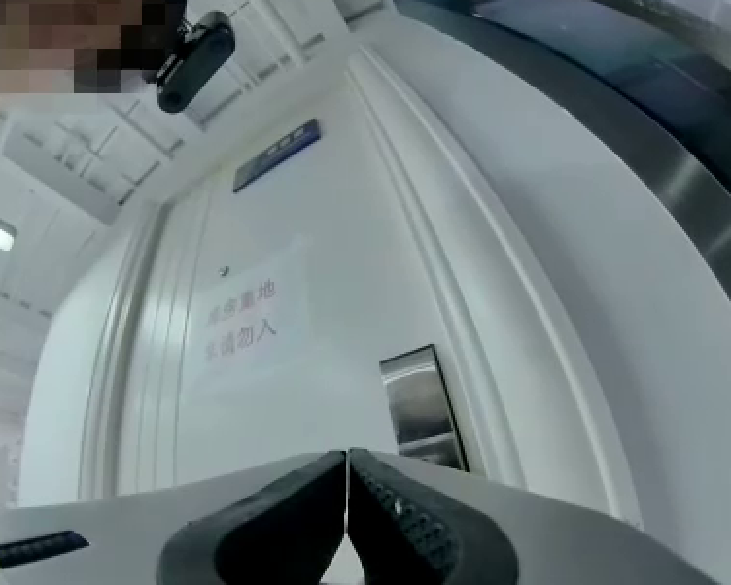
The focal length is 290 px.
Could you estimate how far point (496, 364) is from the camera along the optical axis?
0.842 feet

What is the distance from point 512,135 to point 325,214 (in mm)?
325

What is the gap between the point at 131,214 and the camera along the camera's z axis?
1135 mm

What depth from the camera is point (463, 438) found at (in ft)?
0.89

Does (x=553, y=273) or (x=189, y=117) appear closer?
(x=553, y=273)

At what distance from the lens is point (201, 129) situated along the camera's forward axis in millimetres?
1125

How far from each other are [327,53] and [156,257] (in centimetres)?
94.6

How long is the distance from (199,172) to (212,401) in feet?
2.67

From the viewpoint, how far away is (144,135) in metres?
1.08

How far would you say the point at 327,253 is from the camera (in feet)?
1.54

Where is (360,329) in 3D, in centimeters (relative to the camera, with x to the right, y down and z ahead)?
(-0.6, 4.8, 38.1)

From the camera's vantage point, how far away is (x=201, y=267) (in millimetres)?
633

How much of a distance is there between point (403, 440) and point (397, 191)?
0.34m

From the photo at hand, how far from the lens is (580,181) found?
0.30m

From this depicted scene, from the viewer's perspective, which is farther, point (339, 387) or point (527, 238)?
point (339, 387)

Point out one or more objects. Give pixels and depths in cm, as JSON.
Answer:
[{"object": "plate", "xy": [420, 405], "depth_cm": 30.2}]

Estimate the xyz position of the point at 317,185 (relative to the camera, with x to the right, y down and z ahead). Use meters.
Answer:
(-0.093, -0.216, 0.568)

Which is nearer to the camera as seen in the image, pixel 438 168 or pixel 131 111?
pixel 438 168
